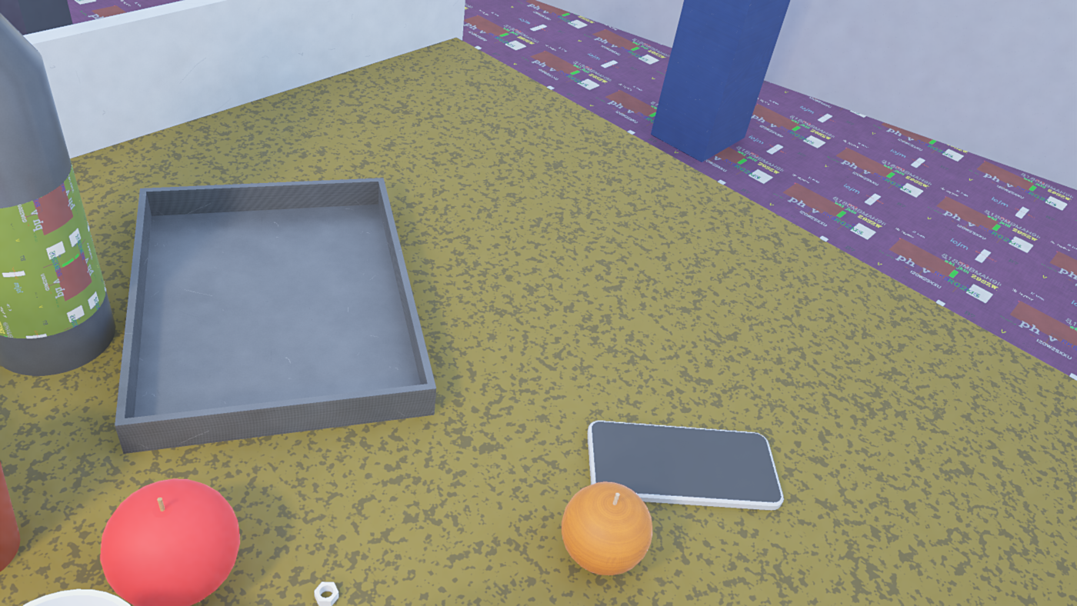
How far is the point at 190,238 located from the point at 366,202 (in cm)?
17.0

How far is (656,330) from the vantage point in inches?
30.43

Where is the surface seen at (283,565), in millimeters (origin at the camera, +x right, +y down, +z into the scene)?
(-167, 172, 552)

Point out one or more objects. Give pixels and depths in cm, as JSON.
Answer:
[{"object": "tray", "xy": [268, 314], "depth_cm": 71.8}]

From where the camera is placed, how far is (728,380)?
736 mm

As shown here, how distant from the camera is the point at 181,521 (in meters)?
0.49

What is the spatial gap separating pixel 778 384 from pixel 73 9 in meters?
2.58

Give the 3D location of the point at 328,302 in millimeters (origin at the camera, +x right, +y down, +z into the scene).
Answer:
(-184, 0, 739)

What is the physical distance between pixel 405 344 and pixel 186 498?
24.7 centimetres

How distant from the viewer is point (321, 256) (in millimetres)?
784

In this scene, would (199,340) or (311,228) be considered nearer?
(199,340)

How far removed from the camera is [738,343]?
774 millimetres

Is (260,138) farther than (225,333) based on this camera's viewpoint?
Yes

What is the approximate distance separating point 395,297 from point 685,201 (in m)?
0.36

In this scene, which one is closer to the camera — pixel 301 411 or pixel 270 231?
pixel 301 411

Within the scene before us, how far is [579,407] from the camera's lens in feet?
2.26

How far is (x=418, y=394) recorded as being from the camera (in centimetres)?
64.3

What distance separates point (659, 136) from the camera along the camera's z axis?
7.852 ft
